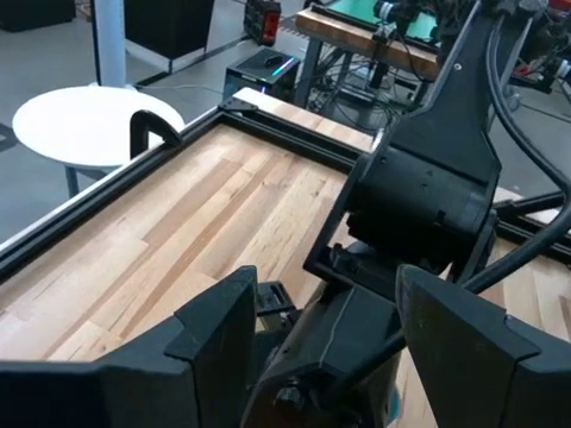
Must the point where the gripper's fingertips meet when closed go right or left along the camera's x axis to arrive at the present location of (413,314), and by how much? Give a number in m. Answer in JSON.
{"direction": "right", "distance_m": 0.018}

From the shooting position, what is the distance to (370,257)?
208mm

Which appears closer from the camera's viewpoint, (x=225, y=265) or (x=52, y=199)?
(x=225, y=265)

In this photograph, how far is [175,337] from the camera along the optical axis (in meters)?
0.07

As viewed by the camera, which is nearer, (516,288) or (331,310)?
(331,310)

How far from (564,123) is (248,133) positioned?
467.1 cm

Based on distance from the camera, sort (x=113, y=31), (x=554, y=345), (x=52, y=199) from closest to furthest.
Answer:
(x=554, y=345) → (x=52, y=199) → (x=113, y=31)

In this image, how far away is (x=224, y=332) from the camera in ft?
0.23

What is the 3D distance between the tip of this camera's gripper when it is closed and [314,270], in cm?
9.4

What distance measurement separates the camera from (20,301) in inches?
15.19

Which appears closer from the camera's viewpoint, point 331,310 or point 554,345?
point 554,345

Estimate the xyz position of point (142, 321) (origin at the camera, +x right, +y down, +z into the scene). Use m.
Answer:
(-0.147, 0.111, 0.398)

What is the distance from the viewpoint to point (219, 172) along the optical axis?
0.62m

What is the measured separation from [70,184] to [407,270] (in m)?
1.14

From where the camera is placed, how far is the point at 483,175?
0.653 feet

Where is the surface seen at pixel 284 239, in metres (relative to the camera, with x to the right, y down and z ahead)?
(0.000, 0.035, 0.536)

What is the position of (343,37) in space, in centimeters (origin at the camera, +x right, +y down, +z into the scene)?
(23.8, -72.6, 157.7)

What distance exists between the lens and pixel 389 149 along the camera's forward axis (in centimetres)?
20.6

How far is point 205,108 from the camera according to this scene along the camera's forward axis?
8.713 ft

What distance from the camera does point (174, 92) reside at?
2757 millimetres

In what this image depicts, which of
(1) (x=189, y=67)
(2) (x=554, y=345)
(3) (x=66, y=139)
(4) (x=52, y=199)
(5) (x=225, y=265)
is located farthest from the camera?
(1) (x=189, y=67)

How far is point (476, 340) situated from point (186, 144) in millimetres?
629

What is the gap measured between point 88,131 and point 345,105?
1840 mm

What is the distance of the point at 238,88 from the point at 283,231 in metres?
1.42

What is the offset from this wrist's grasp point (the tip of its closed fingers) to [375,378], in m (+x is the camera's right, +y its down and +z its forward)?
(0.025, 0.051, 0.054)

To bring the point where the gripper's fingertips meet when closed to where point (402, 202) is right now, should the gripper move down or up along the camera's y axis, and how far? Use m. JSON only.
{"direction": "up", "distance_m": 0.026}
